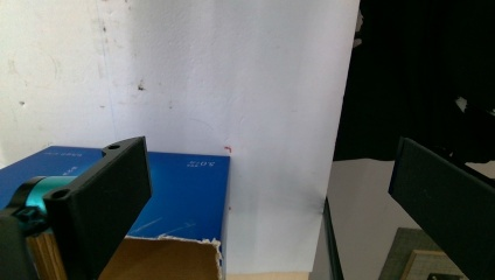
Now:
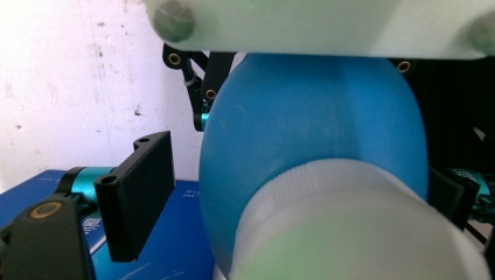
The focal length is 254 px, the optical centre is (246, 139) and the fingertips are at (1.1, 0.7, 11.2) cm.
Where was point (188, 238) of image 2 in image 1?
[196, 199]
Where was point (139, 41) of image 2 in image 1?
[142, 16]
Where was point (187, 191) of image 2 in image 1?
[190, 162]
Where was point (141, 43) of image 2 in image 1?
[144, 18]
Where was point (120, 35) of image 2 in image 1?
[124, 10]
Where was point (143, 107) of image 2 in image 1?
[146, 82]
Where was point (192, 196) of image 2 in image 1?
[196, 166]
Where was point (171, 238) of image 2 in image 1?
[180, 199]
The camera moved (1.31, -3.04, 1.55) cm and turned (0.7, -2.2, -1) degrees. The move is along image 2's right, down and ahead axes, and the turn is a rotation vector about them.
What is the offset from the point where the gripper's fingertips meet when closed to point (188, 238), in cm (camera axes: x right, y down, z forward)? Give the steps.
Same point in image 1: (196, 199)
Lens distortion: small
With the camera's turn undone = (196, 199) rotated by (-0.7, 2.2, 1) degrees = (205, 201)
Disparity in y = 201 - 238 = -37 px
Pixels from centre = 201 - 139 = 62 px
Depth = (focal length * move down - pixels from centre * move ahead) / disparity = (254 * (-3.04) - 62 * 1.55) / (-37) = (-772.16 - 96.1) / (-37) = -868.26 / (-37) = 23.5 cm
Right of the camera = (x - centre x) * depth / focal length = (188 - 246) * 23.5 / 254 = -5.4 cm
Down from the camera = (y - centre y) * depth / focal length = (238 - 139) * 23.5 / 254 = 9.2 cm
Offset = (right, down, depth) - fingertips = (-5.4, 9.2, 23.5) - (1.1, 0.7, 11.2) = (-6.5, 8.5, 12.3) cm
If I closed now, would that point be between the fingertips? no
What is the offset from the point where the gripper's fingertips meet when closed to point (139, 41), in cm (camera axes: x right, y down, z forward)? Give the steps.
Same point in image 1: (142, 16)
Lens distortion: small
With the camera's turn undone = (142, 16) rotated by (-0.7, 2.2, 1) degrees = (156, 20)
Disparity in y = 20 - 41 = -21 px
Pixels from centre = 20 - 139 = -119 px
Depth = (focal length * move down - pixels from centre * move ahead) / disparity = (254 * (-3.04) - (-119) * 1.55) / (-21) = (-772.16 - (-184.45)) / (-21) = -587.71 / (-21) = 28.0 cm
Right of the camera = (x - centre x) * depth / focal length = (139 - 246) * 28.0 / 254 = -11.8 cm
Down from the camera = (y - centre y) * depth / focal length = (41 - 139) * 28.0 / 254 = -10.8 cm
Offset = (right, down, depth) - fingertips = (-11.8, -10.8, 28.0) - (1.1, 0.7, 11.2) = (-12.9, -11.5, 16.8) cm
If I closed now, would that point be between the fingertips? no
